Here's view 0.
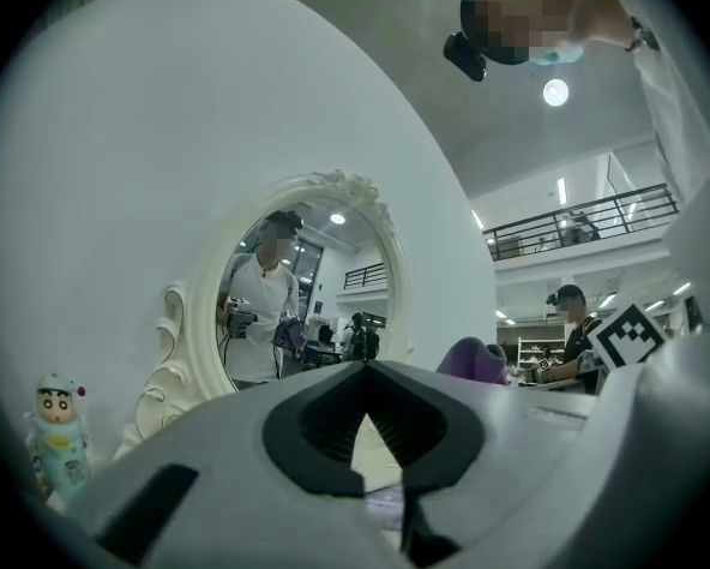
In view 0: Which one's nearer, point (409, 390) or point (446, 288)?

Looks like point (409, 390).

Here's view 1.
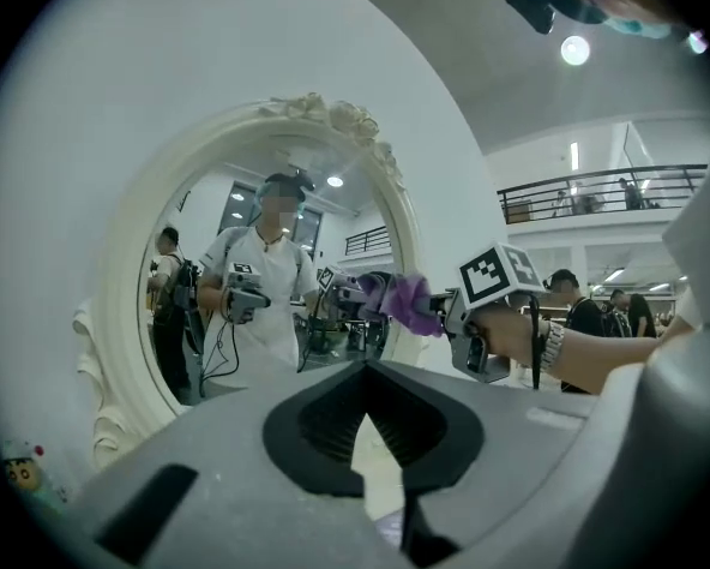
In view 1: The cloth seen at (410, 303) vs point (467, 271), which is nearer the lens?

Looks like point (467, 271).

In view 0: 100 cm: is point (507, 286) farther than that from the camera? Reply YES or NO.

YES

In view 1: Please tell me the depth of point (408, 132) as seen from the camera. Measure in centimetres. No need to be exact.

It's roughly 39 cm from the lens.

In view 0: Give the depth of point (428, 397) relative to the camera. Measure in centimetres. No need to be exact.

Its depth is about 7 cm.

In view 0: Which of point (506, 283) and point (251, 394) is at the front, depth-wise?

Point (251, 394).

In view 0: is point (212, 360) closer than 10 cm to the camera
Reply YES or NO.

NO

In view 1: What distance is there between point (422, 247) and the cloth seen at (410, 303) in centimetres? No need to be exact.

Approximately 15 cm.

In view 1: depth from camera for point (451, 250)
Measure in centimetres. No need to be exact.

I'd estimate 51 cm.

